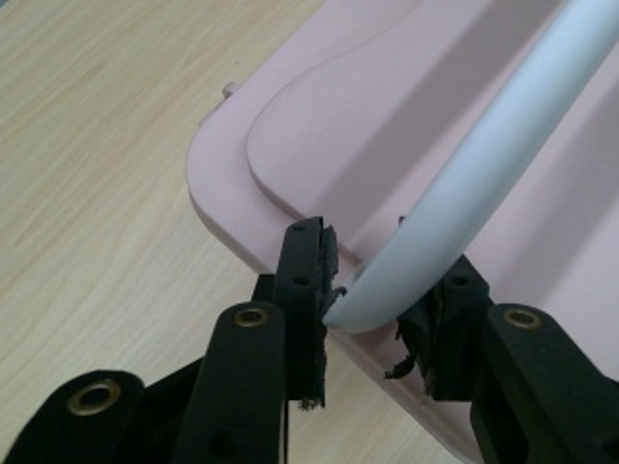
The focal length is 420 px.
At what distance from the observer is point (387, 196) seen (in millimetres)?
138

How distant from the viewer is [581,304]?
0.380 feet

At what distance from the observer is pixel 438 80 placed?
0.158 metres

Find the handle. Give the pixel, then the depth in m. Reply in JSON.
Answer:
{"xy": [484, 165], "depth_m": 0.068}

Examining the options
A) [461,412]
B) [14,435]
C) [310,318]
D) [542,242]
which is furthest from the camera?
[14,435]

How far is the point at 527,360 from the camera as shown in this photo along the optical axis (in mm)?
62

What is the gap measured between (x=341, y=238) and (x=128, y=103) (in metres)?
0.264

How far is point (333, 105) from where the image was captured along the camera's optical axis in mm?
159

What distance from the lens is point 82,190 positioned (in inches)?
12.24

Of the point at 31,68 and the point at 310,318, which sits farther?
the point at 31,68

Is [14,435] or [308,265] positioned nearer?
[308,265]

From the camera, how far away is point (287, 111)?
0.159m

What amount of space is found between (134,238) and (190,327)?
7.6 cm

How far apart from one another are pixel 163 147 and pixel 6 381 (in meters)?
0.188

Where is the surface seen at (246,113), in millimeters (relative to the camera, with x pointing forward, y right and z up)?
(165, -24, 47)

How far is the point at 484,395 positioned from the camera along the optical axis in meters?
0.076

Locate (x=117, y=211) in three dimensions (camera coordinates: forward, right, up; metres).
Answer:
(0.304, -0.137, 0.015)

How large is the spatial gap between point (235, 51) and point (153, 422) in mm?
313
